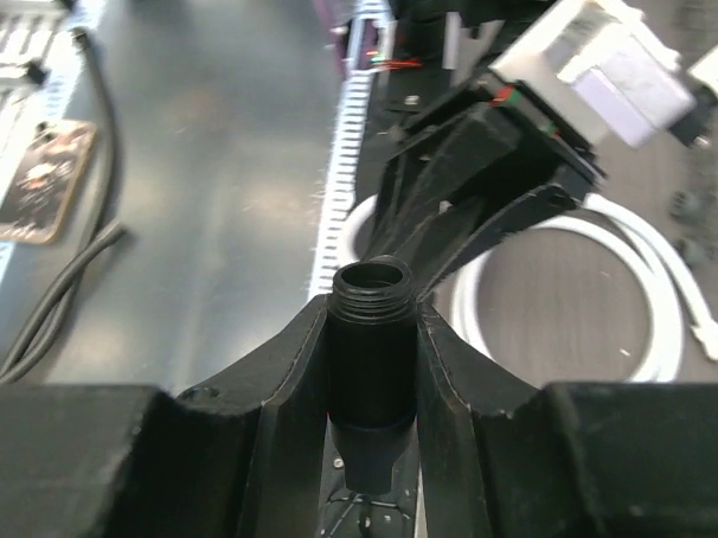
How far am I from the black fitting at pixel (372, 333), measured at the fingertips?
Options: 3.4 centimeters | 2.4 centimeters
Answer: 3.4 centimeters
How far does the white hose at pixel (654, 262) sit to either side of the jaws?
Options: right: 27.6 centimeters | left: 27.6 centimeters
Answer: right: 27.6 centimeters
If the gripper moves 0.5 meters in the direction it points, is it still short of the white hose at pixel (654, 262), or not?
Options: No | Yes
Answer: No
